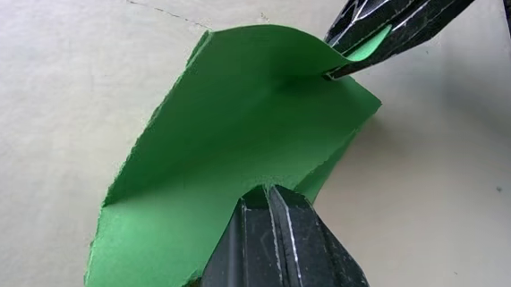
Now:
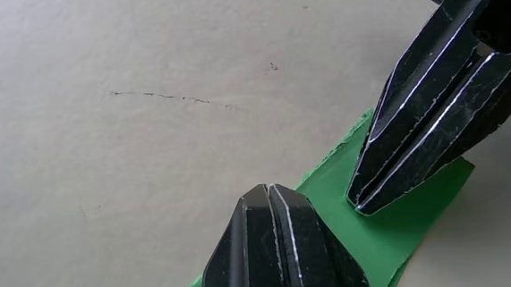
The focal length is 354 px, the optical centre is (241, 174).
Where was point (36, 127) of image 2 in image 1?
[62, 9]
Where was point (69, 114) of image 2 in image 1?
[91, 7]
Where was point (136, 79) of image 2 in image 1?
out of view
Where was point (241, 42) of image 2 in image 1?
out of view
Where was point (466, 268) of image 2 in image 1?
[379, 183]
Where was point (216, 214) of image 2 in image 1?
hidden
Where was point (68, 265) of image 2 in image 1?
[75, 109]
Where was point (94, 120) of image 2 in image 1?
[111, 16]
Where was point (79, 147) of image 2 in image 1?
[96, 32]
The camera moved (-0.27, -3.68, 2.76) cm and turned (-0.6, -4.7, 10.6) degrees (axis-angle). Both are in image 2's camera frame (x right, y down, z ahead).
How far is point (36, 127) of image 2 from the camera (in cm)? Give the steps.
Same point in image 1: (62, 9)
Lens distortion: small
With the camera's turn undone = (62, 9) rotated by (0.6, 4.7, -10.6) degrees = (70, 43)
Disparity in y = 43 − 127 = -84 px
Pixels from centre = 43 − 174 = -131 px
Depth = (focal length × move down − pixels from centre × move ahead) ÷ disparity = (354 × (-3.68) − (-131) × 2.76) ÷ (-84) = (-1302.72 − (-361.56)) ÷ (-84) = -941.16 ÷ (-84) = 11.2 cm
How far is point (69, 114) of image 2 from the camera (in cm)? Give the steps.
Same point in image 1: (91, 7)
Lens distortion: small
With the camera's turn undone = (91, 7) rotated by (0.6, 4.7, -10.6) degrees = (96, 35)
Disparity in y = 35 − 114 = -79 px
Pixels from centre = 35 − 174 = -139 px
Depth = (focal length × move down − pixels from centre × move ahead) ÷ disparity = (354 × (-3.68) − (-139) × 2.76) ÷ (-79) = (-1302.72 − (-383.64)) ÷ (-79) = -919.08 ÷ (-79) = 11.6 cm
